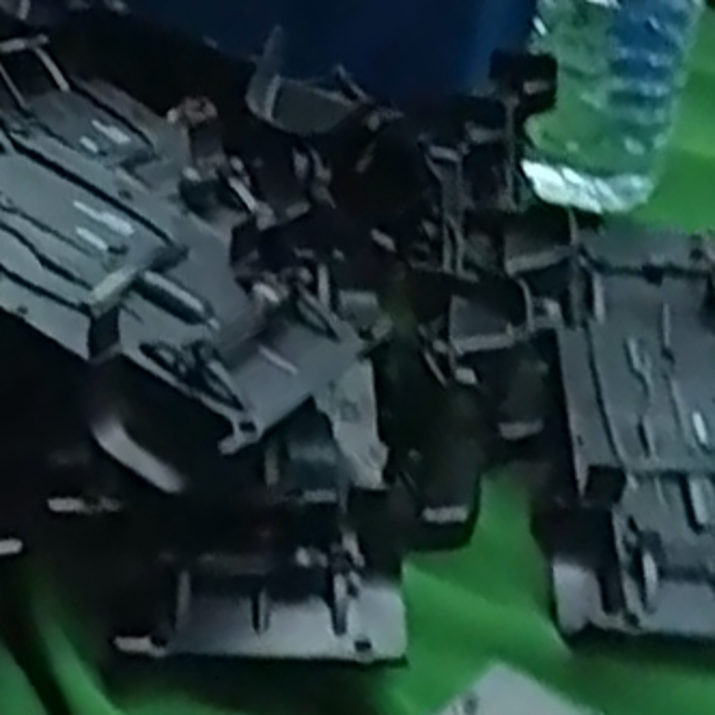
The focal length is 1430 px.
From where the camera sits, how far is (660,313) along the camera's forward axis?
0.479 metres

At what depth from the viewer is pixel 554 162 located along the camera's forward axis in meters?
0.639

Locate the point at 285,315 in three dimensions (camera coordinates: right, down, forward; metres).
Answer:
(-0.019, -0.011, 0.369)

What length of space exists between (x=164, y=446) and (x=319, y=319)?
54 mm

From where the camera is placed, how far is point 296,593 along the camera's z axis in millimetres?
369

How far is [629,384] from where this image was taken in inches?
17.93

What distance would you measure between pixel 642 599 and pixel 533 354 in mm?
115

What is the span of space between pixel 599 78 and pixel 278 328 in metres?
0.265

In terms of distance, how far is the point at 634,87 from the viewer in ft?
1.938

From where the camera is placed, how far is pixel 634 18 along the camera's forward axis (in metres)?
0.566

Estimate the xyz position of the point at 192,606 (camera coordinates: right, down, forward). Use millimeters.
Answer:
(-42, 64, 363)

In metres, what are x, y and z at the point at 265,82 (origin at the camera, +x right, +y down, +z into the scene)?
(-0.030, -0.090, 0.470)

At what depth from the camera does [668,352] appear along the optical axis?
0.467m

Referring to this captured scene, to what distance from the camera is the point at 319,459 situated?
0.395 meters

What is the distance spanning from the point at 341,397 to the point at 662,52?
9.61 inches

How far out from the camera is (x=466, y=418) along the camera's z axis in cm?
48.4

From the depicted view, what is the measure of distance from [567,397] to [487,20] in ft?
0.716
